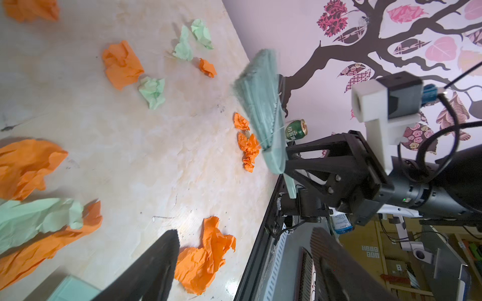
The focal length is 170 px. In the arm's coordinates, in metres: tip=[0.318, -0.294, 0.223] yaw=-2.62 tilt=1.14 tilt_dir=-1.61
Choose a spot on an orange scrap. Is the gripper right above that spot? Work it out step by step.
Orange scrap: at (203, 257)
Going straight down, the gripper lands at: (118, 230)
Gap right in the picture ~ 0.138 m
Gap up in the picture ~ -0.045 m
Picture right, in the arm's axes = (cos(yaw), sin(yaw)) = (cos(-2.62), sin(-2.62)) = (-0.867, -0.498)
Picture up, in the arm's axes = (-sin(yaw), cos(yaw)) = (0.498, -0.867)
Move = gap right * picture right + gap up * picture up = 0.138 * (-0.867, -0.498) + (-0.045) * (0.498, -0.867) = (-0.142, -0.030) m
New position = tip + move = (0.318, -0.294) + (-0.142, -0.030) = (0.176, -0.324) m
Length of the move = sqrt((-0.142)**2 + (-0.030)**2) = 0.145 m
Lined up (within 0.02 m)? 0.145 >= 0.02, so no
